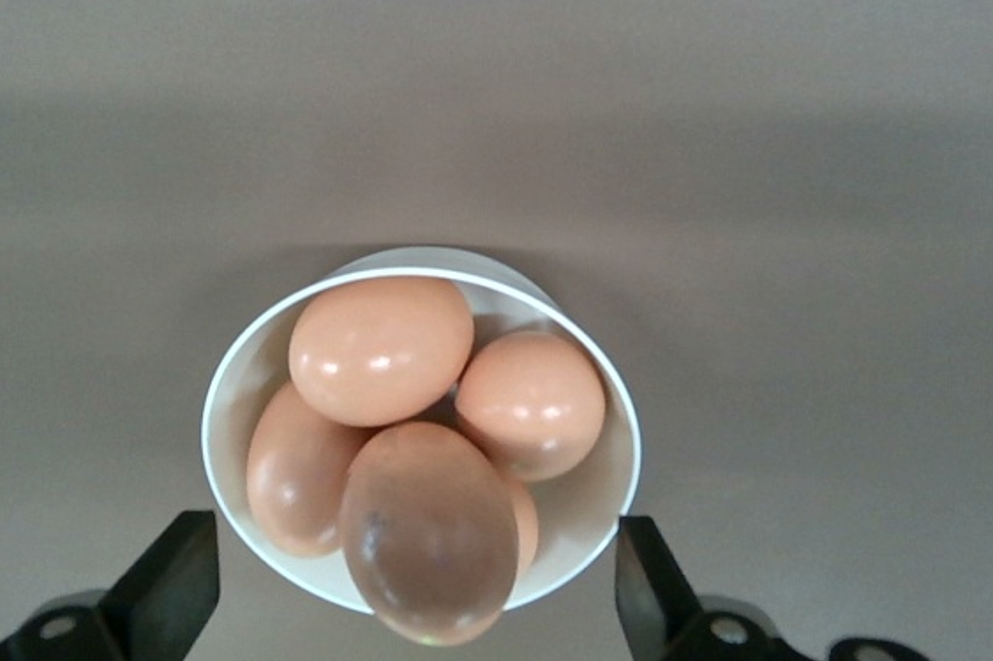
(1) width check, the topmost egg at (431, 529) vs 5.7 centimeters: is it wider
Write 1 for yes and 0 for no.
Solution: 0
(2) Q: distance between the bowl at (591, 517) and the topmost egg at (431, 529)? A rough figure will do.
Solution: Roughly 0.06 meters in a straight line.
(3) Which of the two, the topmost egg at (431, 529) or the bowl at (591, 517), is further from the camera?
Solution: The bowl, by depth.
